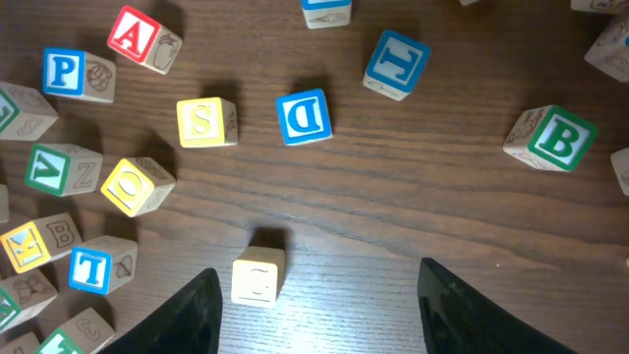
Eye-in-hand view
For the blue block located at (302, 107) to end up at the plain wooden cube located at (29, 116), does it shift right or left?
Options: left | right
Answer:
left
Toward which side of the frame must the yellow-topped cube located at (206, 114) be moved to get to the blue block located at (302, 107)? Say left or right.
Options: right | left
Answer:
right
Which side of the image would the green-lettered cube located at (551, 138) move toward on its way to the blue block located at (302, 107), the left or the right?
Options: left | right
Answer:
left
